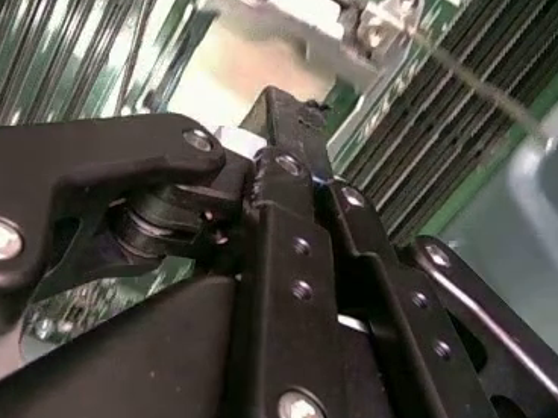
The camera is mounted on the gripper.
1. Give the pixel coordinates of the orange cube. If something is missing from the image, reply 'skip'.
skip
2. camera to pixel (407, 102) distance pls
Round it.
Somewhere near 8 in.
